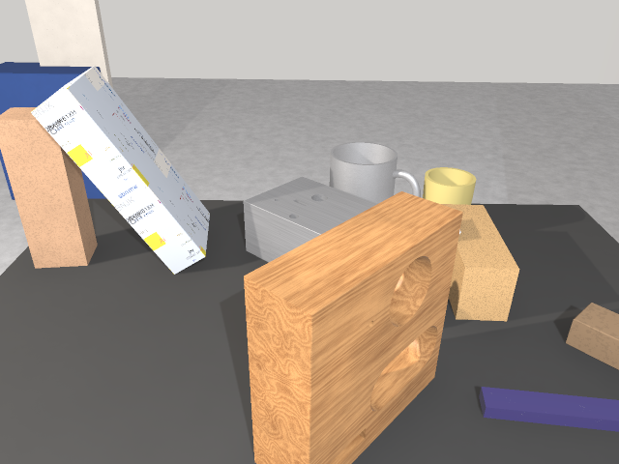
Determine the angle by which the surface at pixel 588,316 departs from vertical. 90°
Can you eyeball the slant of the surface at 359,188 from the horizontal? 90°
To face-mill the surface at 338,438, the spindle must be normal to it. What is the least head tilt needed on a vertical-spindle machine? 90°
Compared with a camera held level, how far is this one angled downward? 29°
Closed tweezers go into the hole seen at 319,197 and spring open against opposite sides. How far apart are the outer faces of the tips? 1.9 cm
